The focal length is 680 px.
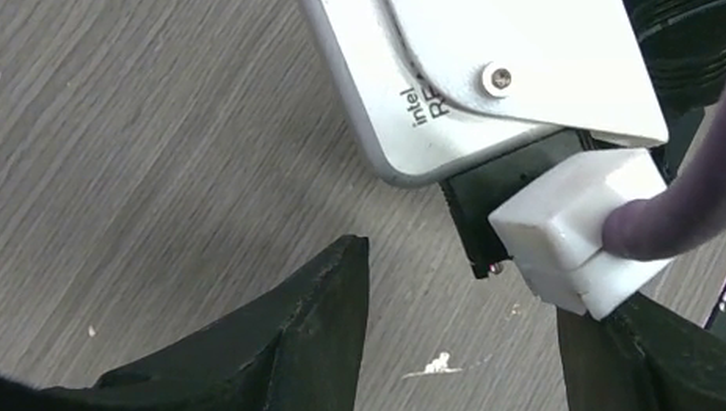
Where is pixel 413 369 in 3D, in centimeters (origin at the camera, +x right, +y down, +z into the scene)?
(2.1, 6.4, 27.1)

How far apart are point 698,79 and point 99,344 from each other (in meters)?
0.217

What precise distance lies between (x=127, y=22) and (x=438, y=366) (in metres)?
0.176

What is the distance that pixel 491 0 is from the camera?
0.092m

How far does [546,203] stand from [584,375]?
0.114 feet

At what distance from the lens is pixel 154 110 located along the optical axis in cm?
26.2

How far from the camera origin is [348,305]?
4.98 inches

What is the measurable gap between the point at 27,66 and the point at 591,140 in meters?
0.223

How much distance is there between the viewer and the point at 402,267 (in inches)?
10.69

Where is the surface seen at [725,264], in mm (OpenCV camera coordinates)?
(165, 27, 288)

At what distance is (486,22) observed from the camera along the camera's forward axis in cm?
9.3

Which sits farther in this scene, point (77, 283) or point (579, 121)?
point (77, 283)

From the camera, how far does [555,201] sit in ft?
0.284

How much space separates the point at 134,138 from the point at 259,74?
5.1 cm

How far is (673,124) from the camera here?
16.0 cm

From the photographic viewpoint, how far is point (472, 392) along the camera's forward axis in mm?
274

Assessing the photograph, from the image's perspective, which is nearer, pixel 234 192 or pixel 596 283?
pixel 596 283

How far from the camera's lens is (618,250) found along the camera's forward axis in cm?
8.0

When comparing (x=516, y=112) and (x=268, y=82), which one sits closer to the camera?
(x=516, y=112)

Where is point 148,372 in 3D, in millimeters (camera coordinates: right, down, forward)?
(-23, 19, 81)

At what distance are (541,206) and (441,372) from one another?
0.645ft
